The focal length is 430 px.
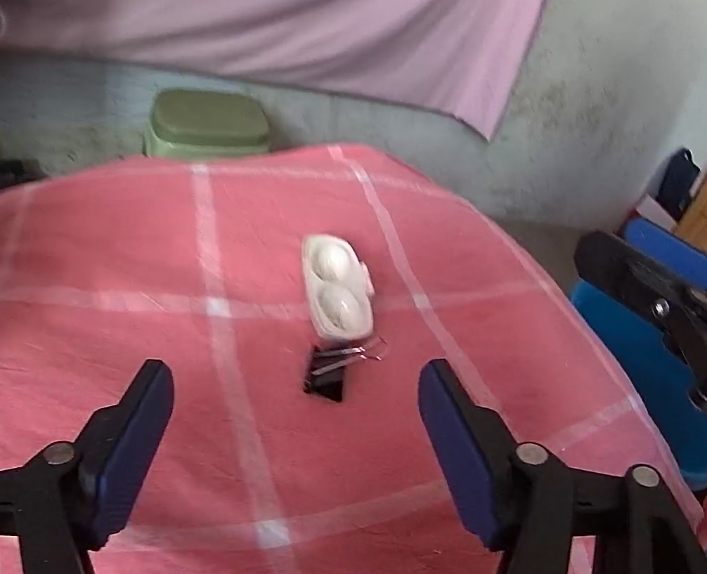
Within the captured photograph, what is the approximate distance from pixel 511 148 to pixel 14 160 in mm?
1457

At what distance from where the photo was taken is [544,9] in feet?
3.134

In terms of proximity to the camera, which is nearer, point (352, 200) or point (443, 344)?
point (443, 344)

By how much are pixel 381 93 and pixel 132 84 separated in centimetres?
59.7

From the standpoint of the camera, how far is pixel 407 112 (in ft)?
3.578

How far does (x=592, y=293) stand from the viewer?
420 mm

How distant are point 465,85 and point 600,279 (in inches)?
42.44

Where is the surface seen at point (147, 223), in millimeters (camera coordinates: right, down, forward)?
(-100, -31, 192)

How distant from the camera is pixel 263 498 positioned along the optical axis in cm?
11.9

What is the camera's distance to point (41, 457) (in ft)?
0.204

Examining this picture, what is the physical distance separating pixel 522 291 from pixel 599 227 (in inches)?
74.92

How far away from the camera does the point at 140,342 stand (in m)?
0.145

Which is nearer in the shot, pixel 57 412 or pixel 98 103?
pixel 57 412

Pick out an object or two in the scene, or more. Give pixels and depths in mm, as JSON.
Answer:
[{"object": "black binder clip", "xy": [325, 379], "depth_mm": 165}, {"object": "pink checked cloth", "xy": [164, 484], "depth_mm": 110}, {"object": "white plastic tray", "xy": [336, 288], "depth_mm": 190}]

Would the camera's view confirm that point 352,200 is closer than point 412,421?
No

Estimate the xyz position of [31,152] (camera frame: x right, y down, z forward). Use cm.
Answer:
(-77.6, -32.3, 79.9)

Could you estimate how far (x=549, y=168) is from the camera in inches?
55.97

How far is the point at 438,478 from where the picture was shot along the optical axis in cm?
14.3
